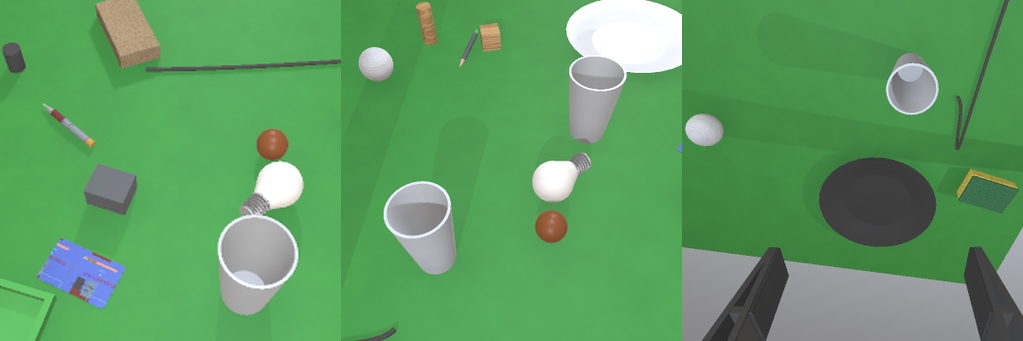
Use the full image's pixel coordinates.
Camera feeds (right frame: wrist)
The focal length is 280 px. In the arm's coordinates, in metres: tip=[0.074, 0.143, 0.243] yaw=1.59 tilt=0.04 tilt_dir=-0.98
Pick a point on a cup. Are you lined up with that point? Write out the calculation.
Cup: pixel (911, 85)
Spot straight below the gripper: (892, 74)
Error right in the picture ≈ 0.027 m
Error up in the picture ≈ -0.042 m
Picture right, in the arm's axes = (cos(yaw), sin(yaw)) = (cos(1.59), sin(1.59)) = (-0.019, 1.000)
Picture up, in the arm's axes = (-sin(yaw), cos(yaw)) = (-1.000, -0.019)
Move = error right · picture right + error up · picture up = 0.027 · (-0.019, 1.000) + (-0.042) · (-1.000, -0.019) = (0.041, 0.028) m
New position = tip + move = (0.074, 0.143) + (0.041, 0.028) = (0.115, 0.171) m
Distance to move = √(0.041² + 0.028²) = 0.050 m
Lined up (within 0.02 m)? 0.050 ≥ 0.02, so no
